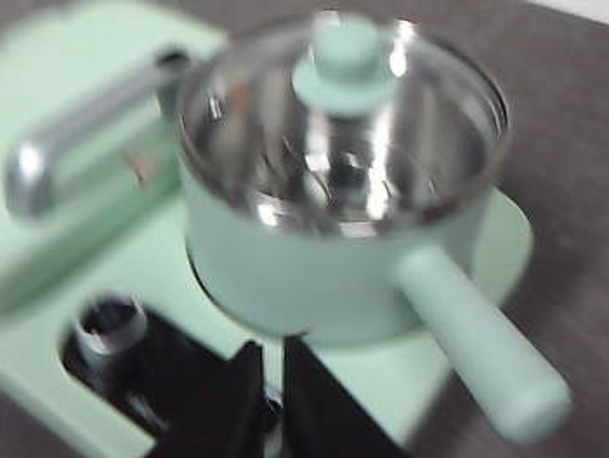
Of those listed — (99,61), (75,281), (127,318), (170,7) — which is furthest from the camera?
(170,7)

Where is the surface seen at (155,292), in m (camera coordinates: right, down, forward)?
(-0.078, 0.033, 0.407)

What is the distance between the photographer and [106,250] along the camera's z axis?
423 millimetres

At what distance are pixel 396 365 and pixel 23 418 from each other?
0.197 m

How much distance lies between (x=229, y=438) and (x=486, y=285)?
342 mm

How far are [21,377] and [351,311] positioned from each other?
0.516 feet

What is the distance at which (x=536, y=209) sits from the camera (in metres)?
0.542

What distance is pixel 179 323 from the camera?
0.394 m

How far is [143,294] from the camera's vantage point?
405 mm

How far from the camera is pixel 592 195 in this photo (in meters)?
0.554

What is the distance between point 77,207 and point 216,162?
0.082 meters

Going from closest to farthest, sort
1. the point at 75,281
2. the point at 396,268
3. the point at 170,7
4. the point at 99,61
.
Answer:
the point at 396,268, the point at 75,281, the point at 99,61, the point at 170,7

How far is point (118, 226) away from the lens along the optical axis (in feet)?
1.403

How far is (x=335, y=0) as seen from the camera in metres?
0.735

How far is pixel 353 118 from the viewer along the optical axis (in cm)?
36.7

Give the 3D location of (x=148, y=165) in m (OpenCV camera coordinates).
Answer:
(-0.087, -0.035, 0.433)

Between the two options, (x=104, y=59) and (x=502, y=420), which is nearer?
(x=502, y=420)

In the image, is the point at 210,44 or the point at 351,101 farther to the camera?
the point at 210,44

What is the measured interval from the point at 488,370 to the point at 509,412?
0.017 m

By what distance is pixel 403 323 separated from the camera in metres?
0.380

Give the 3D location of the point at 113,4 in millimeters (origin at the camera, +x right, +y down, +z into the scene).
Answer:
(-136, -161, 546)

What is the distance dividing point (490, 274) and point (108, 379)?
0.664ft

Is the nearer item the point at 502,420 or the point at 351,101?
the point at 502,420
